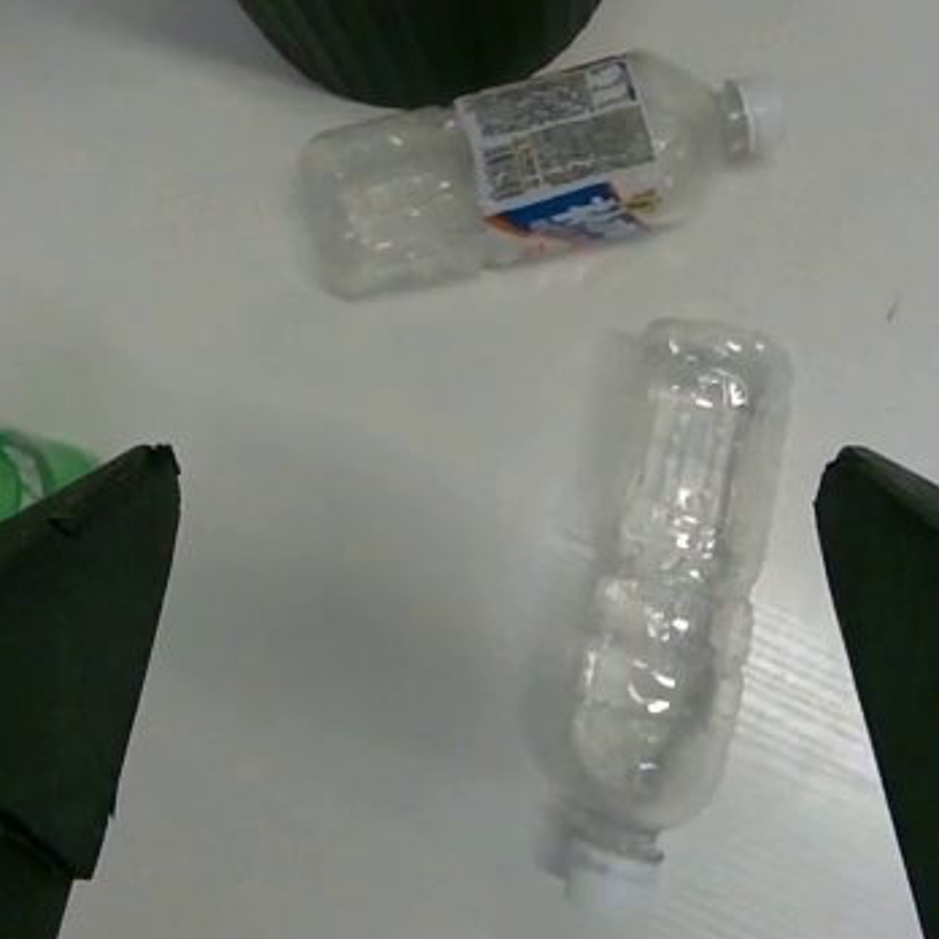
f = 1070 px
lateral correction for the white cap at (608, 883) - right
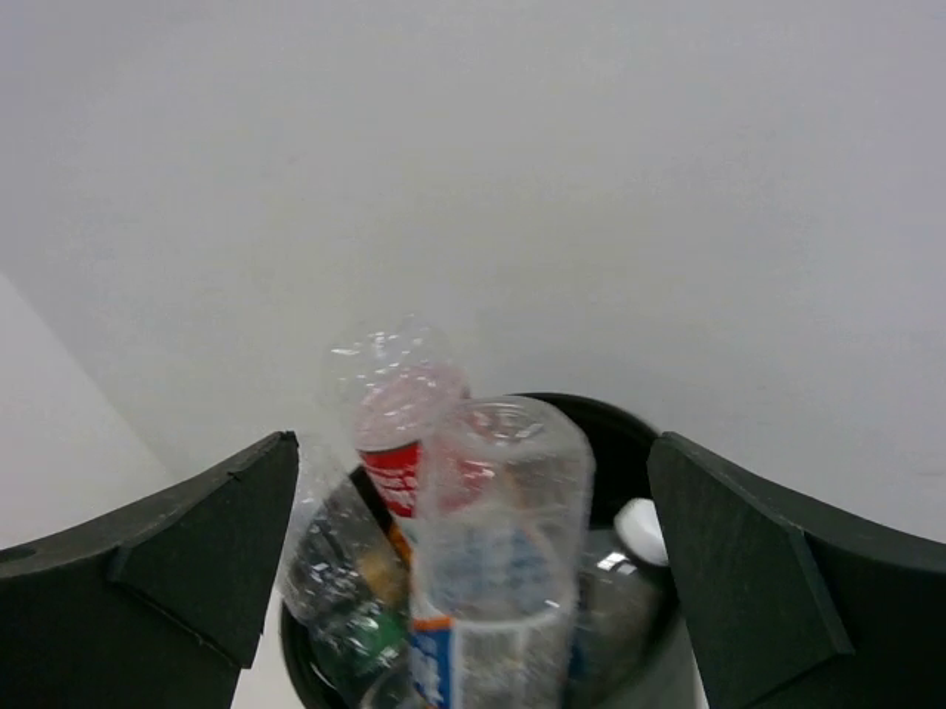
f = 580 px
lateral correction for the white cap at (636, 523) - right
